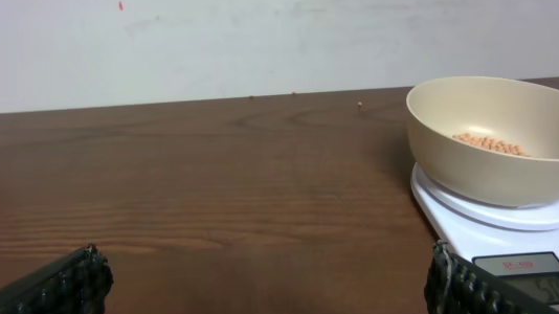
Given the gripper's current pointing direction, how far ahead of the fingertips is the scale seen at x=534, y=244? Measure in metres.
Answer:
roughly 0.143 metres
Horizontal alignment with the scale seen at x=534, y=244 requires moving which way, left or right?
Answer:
right
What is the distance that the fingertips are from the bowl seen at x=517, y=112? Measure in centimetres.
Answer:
roughly 37.9 centimetres
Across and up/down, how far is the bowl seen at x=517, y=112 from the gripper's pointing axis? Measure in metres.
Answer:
right: 0.263 metres, then down: 0.049 metres
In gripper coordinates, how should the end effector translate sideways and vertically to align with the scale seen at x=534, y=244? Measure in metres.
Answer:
right: 0.216 metres, then down: 0.118 metres
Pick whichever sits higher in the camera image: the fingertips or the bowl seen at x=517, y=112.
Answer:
the bowl seen at x=517, y=112
